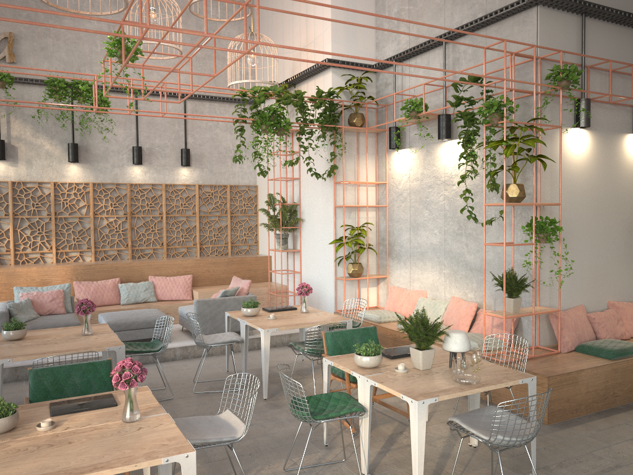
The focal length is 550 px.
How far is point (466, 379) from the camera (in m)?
4.26
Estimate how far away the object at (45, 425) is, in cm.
346.4
